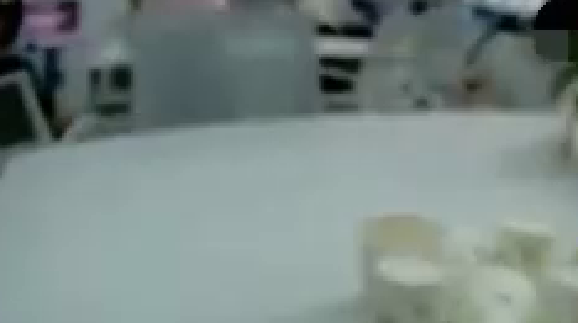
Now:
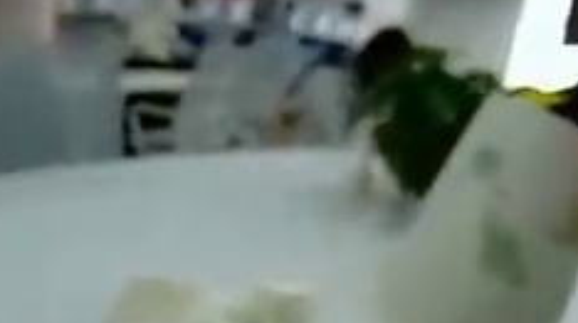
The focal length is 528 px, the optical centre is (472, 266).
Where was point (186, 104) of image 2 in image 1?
[367, 69]
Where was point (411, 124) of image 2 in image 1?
out of view
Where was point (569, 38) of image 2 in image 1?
out of view
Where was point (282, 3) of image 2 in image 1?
out of view
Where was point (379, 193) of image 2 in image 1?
out of view
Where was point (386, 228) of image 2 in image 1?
out of view
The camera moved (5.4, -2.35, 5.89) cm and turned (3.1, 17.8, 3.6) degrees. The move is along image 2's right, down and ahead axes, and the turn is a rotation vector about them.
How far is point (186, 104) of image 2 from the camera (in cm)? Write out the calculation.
In image 1: (367, 69)
Lens distortion: too large to triangulate
Depth ≈ 209.6 cm
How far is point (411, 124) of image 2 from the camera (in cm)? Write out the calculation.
In image 1: out of view, so can't triangulate
Depth ≈ 82.9 cm
